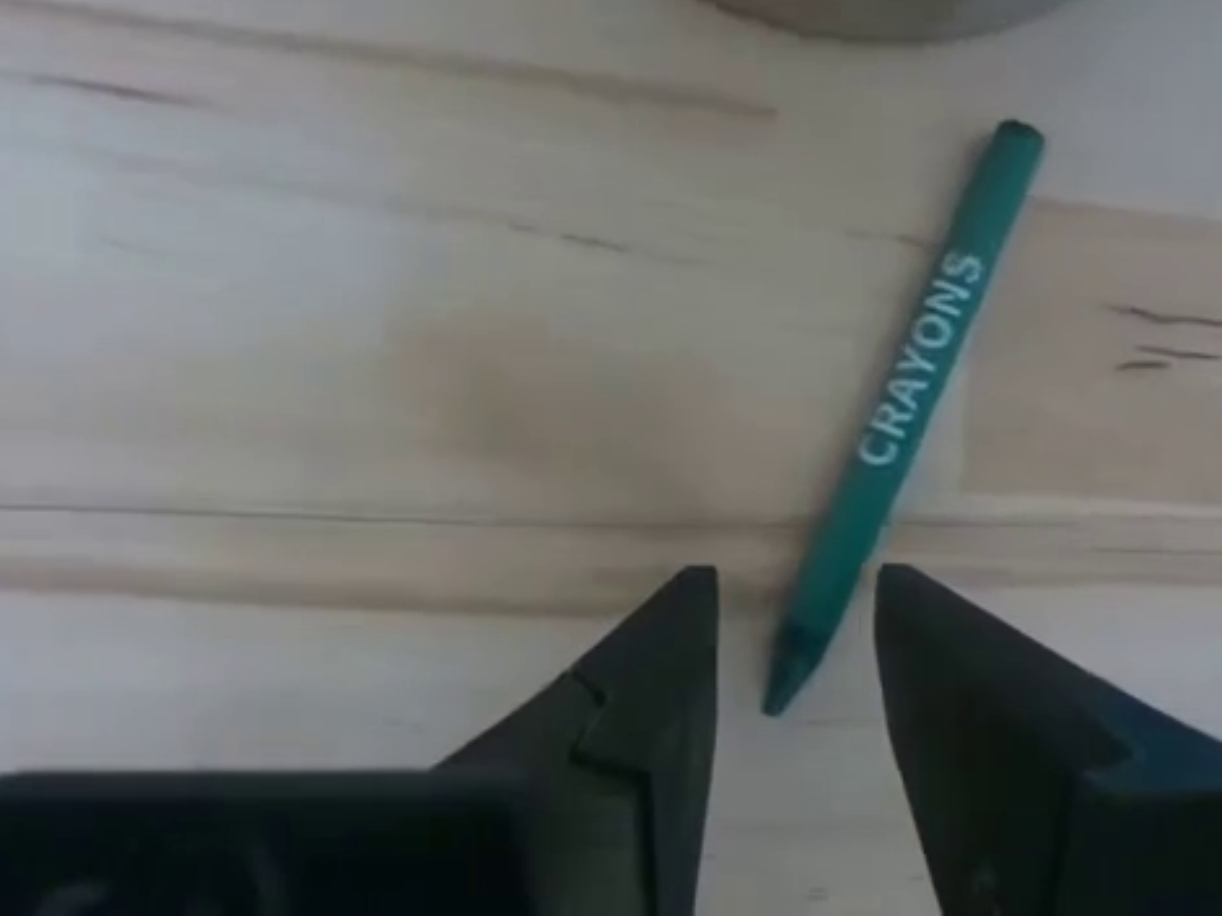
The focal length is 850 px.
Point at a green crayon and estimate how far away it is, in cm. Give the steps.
Location: (896, 426)
Opposite edges: (768, 711), (1026, 124)
Span in the image = √((1026 - 768)² + (711 - 124)²) = 641 px
Physical span ≈ 9.4 cm
Depth = focal length · physical span / span in the image = 850 · 9.4 / 641 = 12.5 cm
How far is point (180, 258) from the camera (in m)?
0.109
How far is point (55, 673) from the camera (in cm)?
10.8
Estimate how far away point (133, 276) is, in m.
0.108
